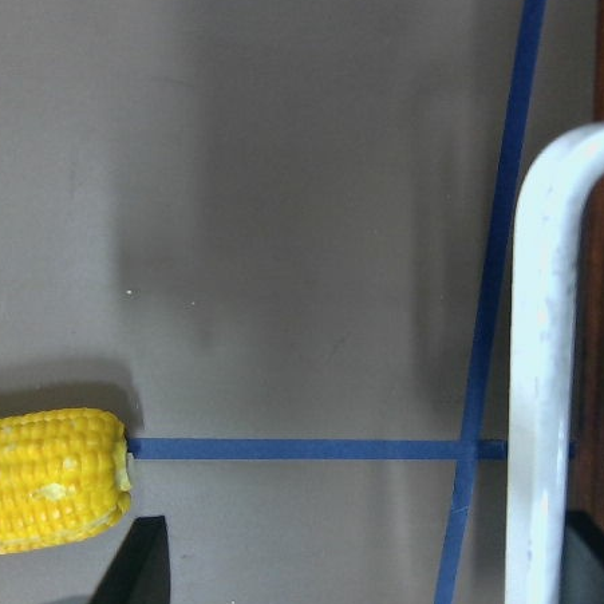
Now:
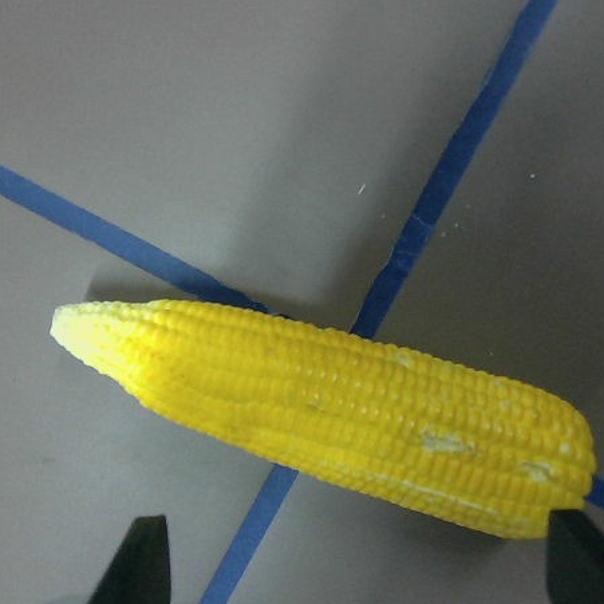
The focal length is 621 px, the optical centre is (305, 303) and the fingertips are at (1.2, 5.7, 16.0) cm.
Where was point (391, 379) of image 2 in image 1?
out of view
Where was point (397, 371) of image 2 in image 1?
out of view
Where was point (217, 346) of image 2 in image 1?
out of view
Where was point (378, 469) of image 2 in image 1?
out of view
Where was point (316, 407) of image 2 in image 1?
out of view
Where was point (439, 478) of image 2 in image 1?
out of view
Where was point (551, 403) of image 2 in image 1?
[60, 424]
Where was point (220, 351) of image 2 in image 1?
out of view
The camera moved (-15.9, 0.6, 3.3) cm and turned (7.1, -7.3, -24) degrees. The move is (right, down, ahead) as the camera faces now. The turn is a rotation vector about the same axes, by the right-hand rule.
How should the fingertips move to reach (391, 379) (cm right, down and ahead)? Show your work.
Match in image 1: out of view, so can't triangulate
Depth by eye ≈ 19.5 cm
Right of the camera = (x - centre x) * depth / focal length = (391 - 305) * 19.5 / 621 = 2.7 cm
Down from the camera = (y - centre y) * depth / focal length = (379 - 303) * 19.5 / 621 = 2.4 cm
Offset = (right, down, depth) - fingertips = (2.7, 2.4, 19.5) - (1.2, 5.7, 16.0) = (1.5, -3.3, 3.5) cm
Would the fingertips close on that exact spot? no
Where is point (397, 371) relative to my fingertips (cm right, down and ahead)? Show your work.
Match in image 1: out of view, so can't triangulate
Depth by eye ≈ 19.7 cm
Right of the camera = (x - centre x) * depth / focal length = (397 - 305) * 19.7 / 621 = 2.9 cm
Down from the camera = (y - centre y) * depth / focal length = (371 - 303) * 19.7 / 621 = 2.2 cm
Offset = (right, down, depth) - fingertips = (2.9, 2.2, 19.7) - (1.2, 5.7, 16.0) = (1.7, -3.5, 3.7) cm
Would the fingertips close on that exact spot? no
